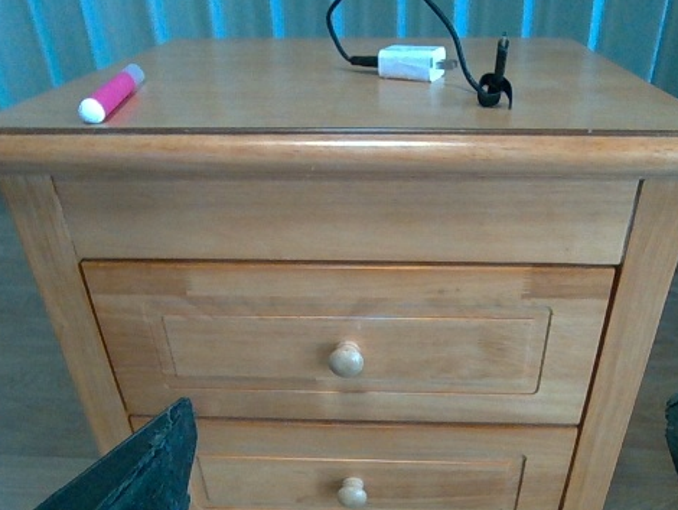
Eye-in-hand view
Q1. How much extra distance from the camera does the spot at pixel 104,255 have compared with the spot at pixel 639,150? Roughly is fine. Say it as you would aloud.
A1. eighty-two millimetres

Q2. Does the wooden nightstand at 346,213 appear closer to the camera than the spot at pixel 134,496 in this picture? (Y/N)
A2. N

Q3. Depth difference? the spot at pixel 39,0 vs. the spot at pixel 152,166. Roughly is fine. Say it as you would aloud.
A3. one thousand one hundred forty-three millimetres

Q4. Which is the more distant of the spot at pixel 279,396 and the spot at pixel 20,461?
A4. the spot at pixel 20,461

